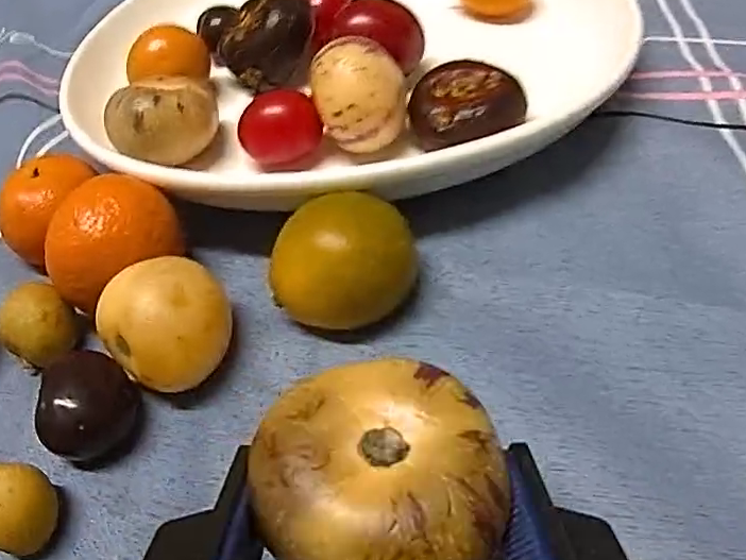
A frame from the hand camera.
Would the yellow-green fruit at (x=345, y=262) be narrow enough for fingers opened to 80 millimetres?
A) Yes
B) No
A
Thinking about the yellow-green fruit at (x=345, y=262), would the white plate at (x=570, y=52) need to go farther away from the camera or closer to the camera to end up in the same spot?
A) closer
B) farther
A
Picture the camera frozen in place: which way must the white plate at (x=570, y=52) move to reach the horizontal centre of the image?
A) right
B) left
B
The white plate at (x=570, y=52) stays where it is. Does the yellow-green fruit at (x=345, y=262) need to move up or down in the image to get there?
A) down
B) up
B
